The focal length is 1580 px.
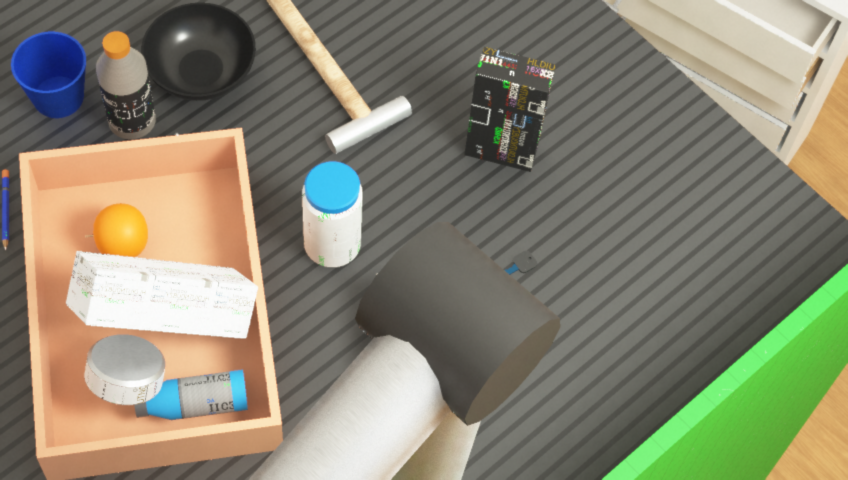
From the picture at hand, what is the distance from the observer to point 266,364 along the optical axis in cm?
174.0

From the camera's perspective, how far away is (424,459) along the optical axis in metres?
1.26

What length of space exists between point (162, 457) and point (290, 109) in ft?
1.60

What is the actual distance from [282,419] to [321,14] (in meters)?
0.56

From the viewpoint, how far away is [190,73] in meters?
2.00

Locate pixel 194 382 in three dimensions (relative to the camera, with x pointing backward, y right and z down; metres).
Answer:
(-1.755, -0.254, 0.158)

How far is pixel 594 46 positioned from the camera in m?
2.06

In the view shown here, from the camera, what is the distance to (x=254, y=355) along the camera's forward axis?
5.979 feet

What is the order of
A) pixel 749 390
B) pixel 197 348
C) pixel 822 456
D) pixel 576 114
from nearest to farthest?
1. pixel 749 390
2. pixel 197 348
3. pixel 576 114
4. pixel 822 456

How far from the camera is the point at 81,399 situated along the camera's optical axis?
5.861ft

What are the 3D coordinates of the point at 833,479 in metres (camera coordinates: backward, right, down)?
(-2.786, 0.720, 0.421)

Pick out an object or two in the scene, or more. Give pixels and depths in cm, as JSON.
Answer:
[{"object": "bottle", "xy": [197, 396], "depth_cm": 174.8}, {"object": "cup", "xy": [51, 72], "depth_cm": 198.0}]

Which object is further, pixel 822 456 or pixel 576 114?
pixel 822 456

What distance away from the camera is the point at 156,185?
6.305 ft

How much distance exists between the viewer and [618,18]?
6.820ft

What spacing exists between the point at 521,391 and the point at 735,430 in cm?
25.0

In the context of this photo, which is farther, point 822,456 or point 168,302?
point 822,456

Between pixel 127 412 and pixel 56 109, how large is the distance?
40.4cm
